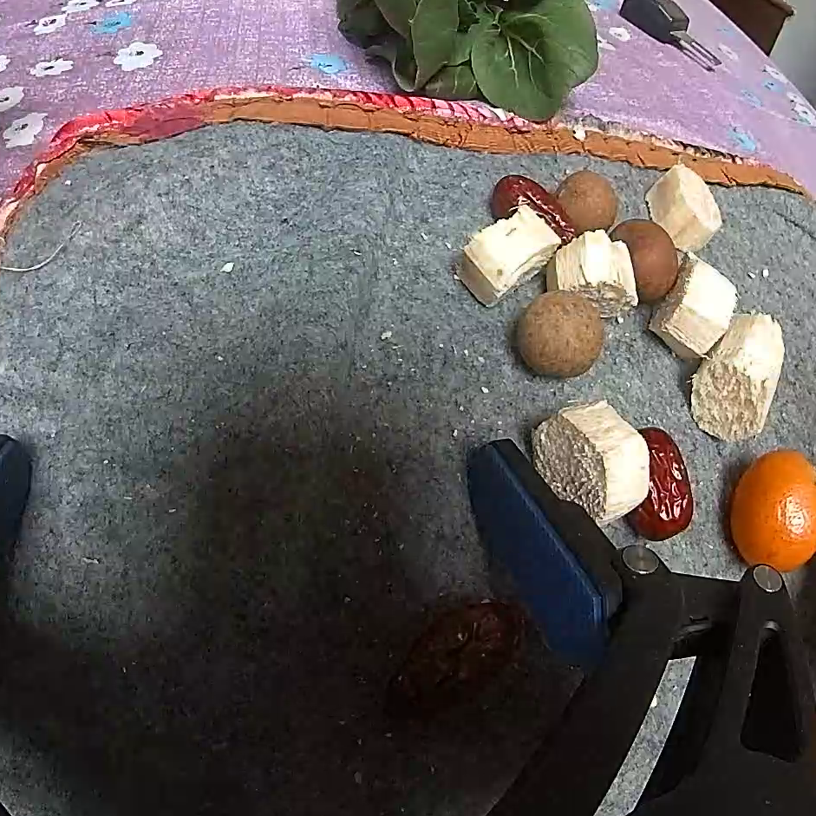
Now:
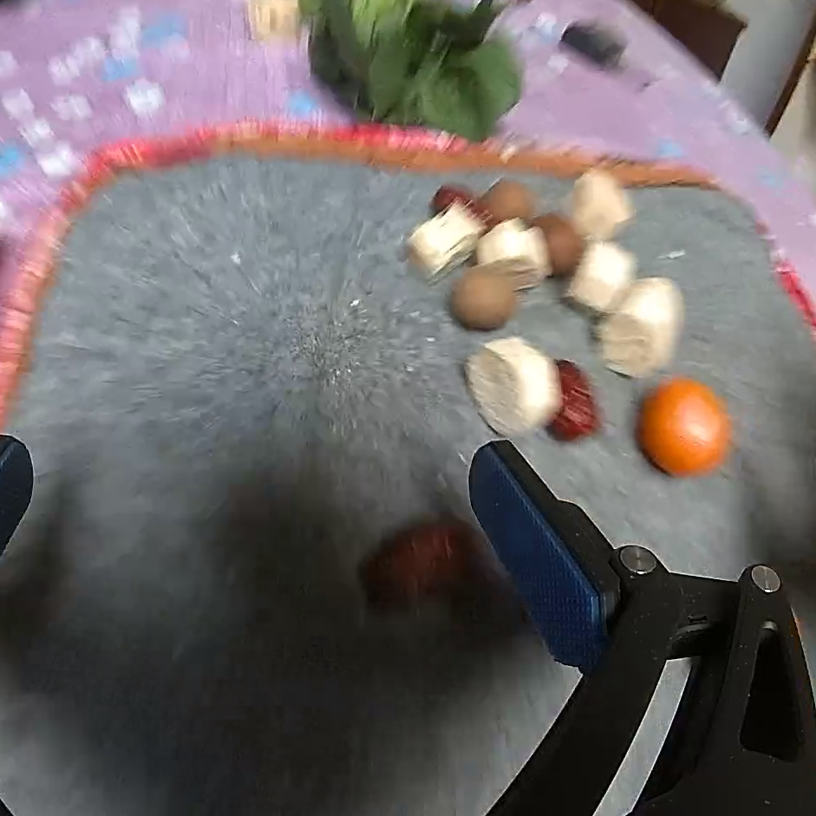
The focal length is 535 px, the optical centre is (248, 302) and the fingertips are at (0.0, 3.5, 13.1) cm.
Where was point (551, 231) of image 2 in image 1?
[637, 244]
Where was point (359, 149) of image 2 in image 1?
[397, 120]
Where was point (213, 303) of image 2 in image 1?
[193, 330]
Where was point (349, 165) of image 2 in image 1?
[384, 140]
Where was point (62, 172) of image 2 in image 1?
[27, 147]
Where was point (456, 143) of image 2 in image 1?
[517, 118]
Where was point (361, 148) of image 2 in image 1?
[399, 119]
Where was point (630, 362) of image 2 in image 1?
[723, 423]
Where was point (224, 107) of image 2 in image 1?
[230, 65]
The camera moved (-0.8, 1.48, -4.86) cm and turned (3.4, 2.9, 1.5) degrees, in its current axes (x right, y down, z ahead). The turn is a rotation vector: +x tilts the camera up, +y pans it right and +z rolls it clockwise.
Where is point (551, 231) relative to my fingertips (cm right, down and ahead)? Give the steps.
Same point in image 1: (637, 244)
Lens distortion: too large to triangulate
Depth by eye ≈ 17.9 cm
Right of the camera ≈ 11.5 cm
Down from the camera ≈ -2.7 cm
Offset = (right, down, depth) - fingertips = (11.5, -2.7, 17.9) - (0.0, 3.5, 13.1) = (11.5, -6.2, 4.8) cm
If I closed now, would that point be between the fingertips? no
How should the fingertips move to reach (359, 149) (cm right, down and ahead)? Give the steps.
Same point in image 1: (397, 120)
Lens distortion: too large to triangulate
Depth by eye ≈ 22.4 cm
Right of the camera ≈ 4.8 cm
Down from the camera ≈ -6.7 cm
Offset = (right, down, depth) - fingertips = (4.8, -6.7, 22.4) - (0.0, 3.5, 13.1) = (4.8, -10.2, 9.3) cm
If I closed now, would that point be between the fingertips? no
